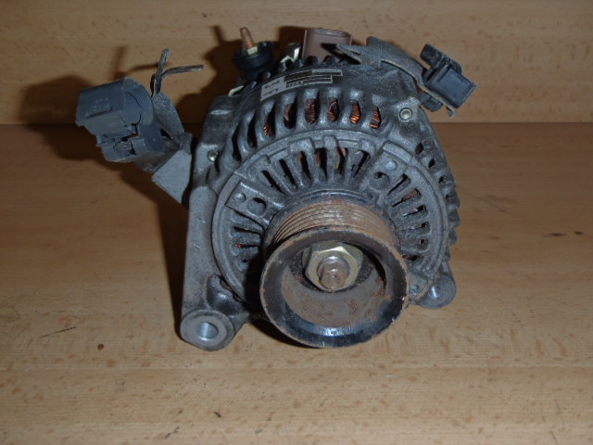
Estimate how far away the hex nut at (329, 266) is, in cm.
29.1
